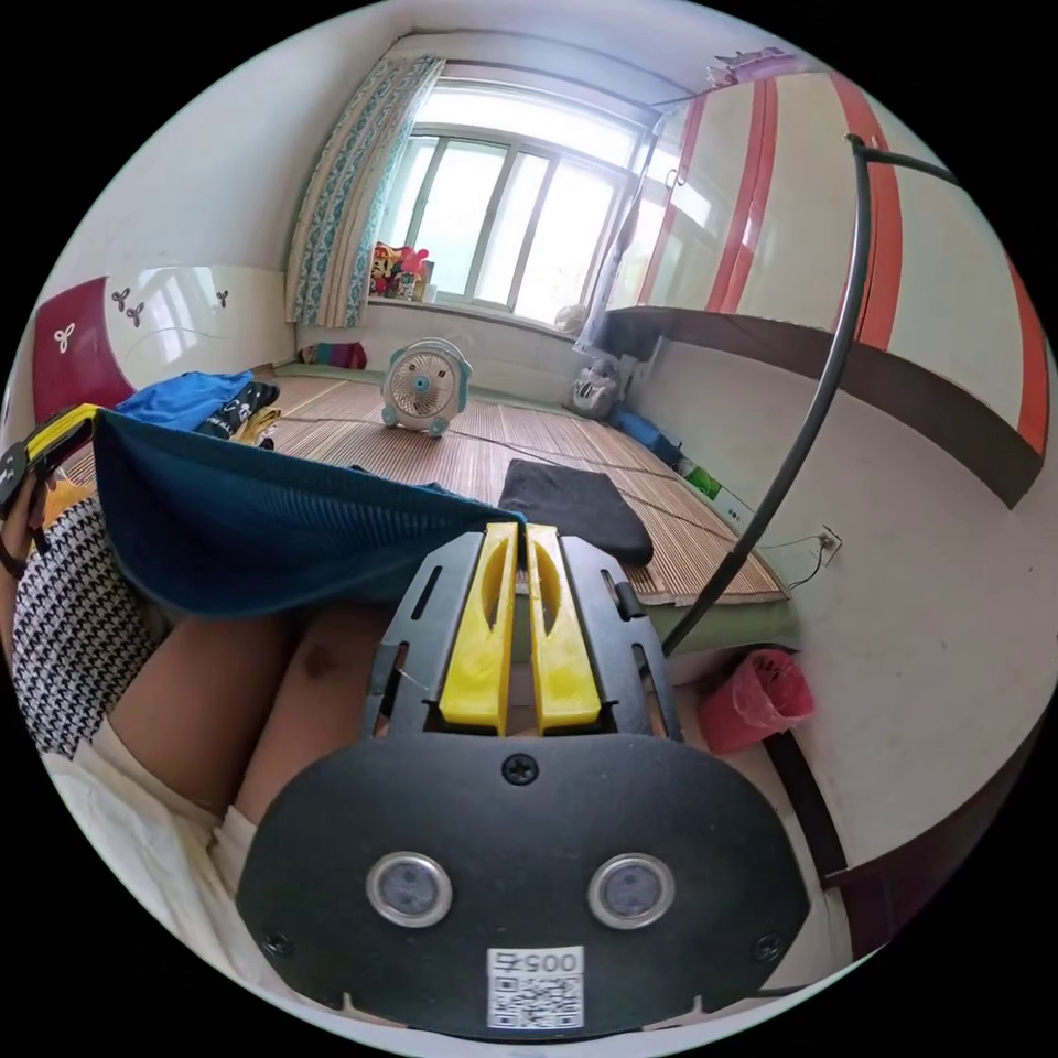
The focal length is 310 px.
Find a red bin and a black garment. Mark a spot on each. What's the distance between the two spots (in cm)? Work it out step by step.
Red bin: at (747, 711), depth ≈ 70.6 cm
Black garment: at (585, 505), depth ≈ 76.2 cm
Difference across the image ≈ 80.2 cm
Depth difference = 76.2 - 70.6 = 5.6 cm
Distance = √(difference across the image² + depth difference²) = √(80.2² + 5.6²) = 80.4 cm
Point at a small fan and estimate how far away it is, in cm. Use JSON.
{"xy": [424, 387], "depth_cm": 92.3}
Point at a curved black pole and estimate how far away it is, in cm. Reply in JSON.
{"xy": [729, 568], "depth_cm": 35.9}
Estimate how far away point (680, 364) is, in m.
1.564
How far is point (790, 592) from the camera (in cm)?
75.3
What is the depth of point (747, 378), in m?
1.134
